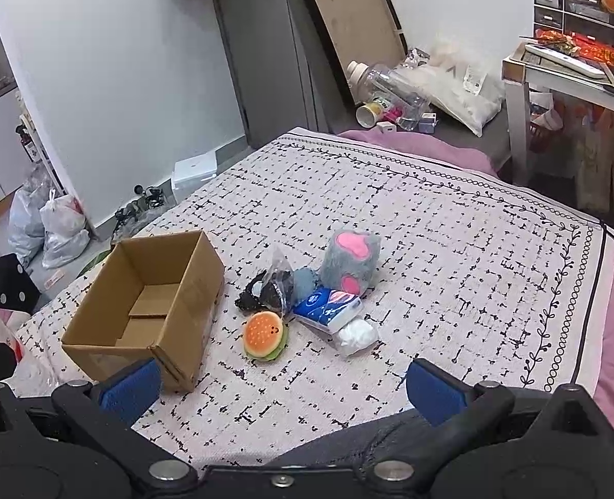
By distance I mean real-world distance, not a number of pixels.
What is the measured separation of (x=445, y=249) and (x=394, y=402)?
0.808 feet

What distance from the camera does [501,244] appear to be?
51.0 cm

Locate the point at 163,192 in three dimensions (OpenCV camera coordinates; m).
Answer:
(-0.604, -0.245, 1.532)

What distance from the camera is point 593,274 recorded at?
1.441 feet

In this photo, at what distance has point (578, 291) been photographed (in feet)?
1.406

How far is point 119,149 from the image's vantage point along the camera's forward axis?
1.422 meters

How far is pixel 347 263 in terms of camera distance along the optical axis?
446 mm

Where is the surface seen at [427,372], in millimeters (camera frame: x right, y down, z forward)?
(38, 37, 109)

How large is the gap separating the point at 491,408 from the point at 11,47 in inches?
66.44

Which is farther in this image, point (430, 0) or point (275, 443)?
point (430, 0)

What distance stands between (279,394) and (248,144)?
1709 millimetres

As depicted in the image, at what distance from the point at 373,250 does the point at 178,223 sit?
1.273 feet

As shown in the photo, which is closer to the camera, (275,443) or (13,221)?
(275,443)

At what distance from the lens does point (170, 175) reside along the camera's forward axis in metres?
1.648

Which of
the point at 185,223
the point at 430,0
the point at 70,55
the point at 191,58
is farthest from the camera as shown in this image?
the point at 191,58

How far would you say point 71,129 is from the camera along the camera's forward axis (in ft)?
4.065

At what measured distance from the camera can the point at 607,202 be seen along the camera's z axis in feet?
2.344

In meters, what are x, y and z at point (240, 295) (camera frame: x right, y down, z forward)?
(-0.090, 0.062, 0.508)

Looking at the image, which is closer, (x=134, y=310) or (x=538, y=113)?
(x=134, y=310)

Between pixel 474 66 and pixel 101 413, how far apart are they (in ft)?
3.793

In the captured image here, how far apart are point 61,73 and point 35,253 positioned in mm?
841

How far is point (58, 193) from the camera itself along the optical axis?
1.389m

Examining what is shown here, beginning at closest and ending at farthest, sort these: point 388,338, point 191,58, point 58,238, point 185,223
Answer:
point 388,338 < point 185,223 < point 58,238 < point 191,58
